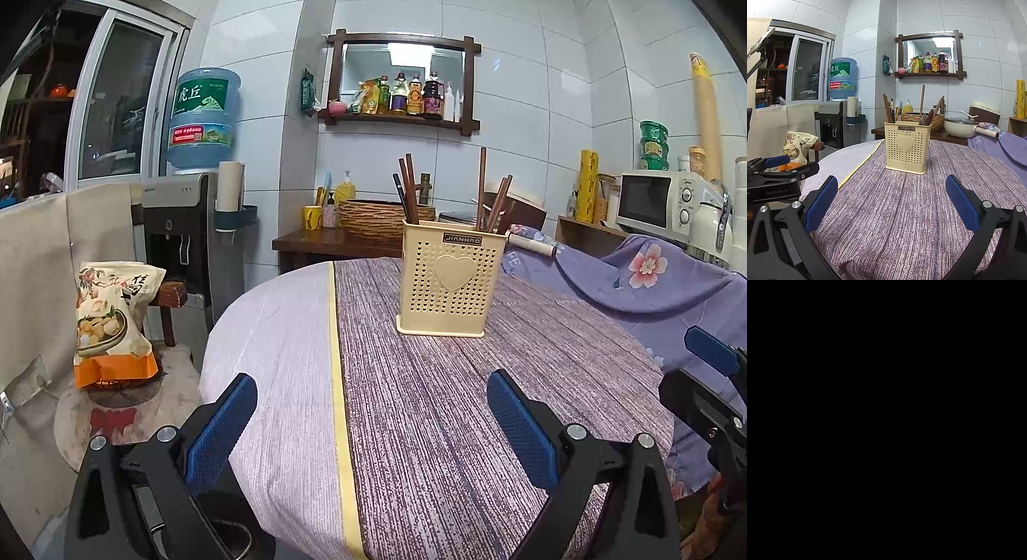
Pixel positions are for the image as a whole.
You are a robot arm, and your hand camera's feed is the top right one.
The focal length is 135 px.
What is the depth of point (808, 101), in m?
1.098
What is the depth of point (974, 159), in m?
0.500
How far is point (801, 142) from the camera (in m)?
0.601
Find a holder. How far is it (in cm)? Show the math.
Position in the image: (907, 146)
Opposite edges: (885, 144), (927, 149)
Size in pixels = √((927 - 885)² + (149 - 144)²) = 42 px
Physical size ≈ 13.3 cm
Depth = focal length × physical size / size in pixels = 135 × 13.3 / 42 = 42.8 cm
